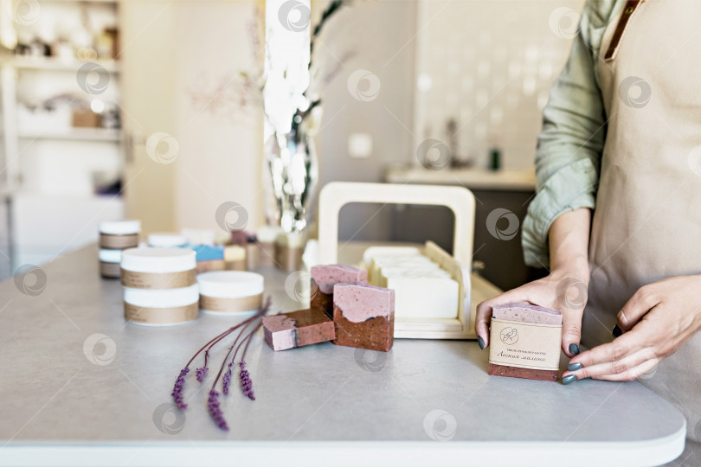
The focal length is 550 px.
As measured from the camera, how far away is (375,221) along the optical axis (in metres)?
3.12

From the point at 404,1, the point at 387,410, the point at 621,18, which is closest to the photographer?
the point at 387,410

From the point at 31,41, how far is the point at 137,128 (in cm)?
87

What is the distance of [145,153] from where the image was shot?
3.98 m

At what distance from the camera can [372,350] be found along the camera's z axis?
794 mm

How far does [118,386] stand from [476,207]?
214 centimetres

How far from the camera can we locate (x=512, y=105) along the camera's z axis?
3.34 meters

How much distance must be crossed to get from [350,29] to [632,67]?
2306mm

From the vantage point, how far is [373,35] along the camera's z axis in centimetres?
300

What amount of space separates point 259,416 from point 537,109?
3.17 meters

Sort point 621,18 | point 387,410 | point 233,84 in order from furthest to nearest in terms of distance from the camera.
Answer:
1. point 233,84
2. point 621,18
3. point 387,410

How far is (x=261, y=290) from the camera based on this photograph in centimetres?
100

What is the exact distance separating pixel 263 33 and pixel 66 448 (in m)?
1.36

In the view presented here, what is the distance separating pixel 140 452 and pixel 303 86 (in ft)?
3.39

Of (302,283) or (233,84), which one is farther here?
(233,84)

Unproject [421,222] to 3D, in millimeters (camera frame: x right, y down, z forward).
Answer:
(355, -54, 2760)

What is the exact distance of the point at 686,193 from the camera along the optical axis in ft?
2.69

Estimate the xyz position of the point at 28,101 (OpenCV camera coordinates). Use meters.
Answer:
(-2.24, -0.92, 3.82)

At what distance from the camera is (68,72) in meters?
3.80

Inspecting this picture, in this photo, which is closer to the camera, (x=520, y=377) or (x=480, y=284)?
(x=520, y=377)

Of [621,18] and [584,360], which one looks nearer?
[584,360]

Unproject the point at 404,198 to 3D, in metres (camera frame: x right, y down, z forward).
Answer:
(0.10, -0.07, 1.02)

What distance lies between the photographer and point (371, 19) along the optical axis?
2.99 meters
